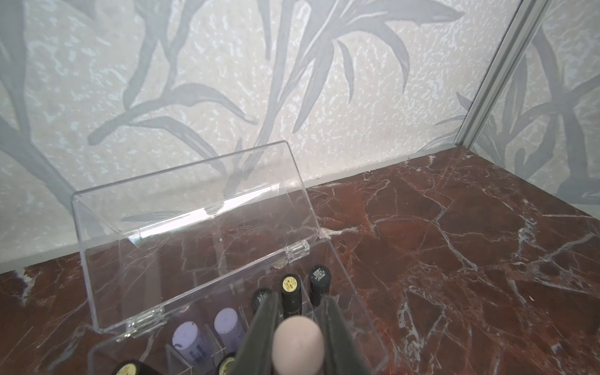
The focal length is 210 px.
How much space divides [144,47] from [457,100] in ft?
2.008

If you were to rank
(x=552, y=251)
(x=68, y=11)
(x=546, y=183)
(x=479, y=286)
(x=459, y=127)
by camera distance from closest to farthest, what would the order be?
(x=68, y=11) < (x=479, y=286) < (x=552, y=251) < (x=546, y=183) < (x=459, y=127)

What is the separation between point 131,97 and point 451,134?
26.97 inches

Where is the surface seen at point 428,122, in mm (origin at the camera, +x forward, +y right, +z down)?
(509, 306, -146)

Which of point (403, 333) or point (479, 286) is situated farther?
point (479, 286)

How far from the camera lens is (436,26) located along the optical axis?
379 mm

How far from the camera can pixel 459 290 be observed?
0.266 m

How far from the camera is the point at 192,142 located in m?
0.320

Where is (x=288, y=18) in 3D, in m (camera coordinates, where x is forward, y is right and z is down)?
(0.283, -0.015, -0.211)

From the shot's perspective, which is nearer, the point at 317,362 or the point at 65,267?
the point at 317,362

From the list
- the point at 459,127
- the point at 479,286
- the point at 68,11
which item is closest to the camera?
the point at 68,11

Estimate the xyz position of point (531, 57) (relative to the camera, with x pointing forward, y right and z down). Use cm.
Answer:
(43.6, 47.1, -24.9)

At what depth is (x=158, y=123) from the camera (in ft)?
0.945

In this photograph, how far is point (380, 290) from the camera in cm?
26.5

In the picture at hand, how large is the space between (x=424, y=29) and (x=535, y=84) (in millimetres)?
283

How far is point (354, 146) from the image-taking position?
458 mm

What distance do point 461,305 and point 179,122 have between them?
0.421 m

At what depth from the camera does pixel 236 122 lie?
0.331 metres

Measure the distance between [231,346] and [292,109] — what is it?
30.7 cm

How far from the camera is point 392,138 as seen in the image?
1.614 ft

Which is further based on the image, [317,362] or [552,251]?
[552,251]

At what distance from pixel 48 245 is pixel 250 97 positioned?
36.2 cm

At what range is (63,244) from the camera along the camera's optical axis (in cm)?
31.5
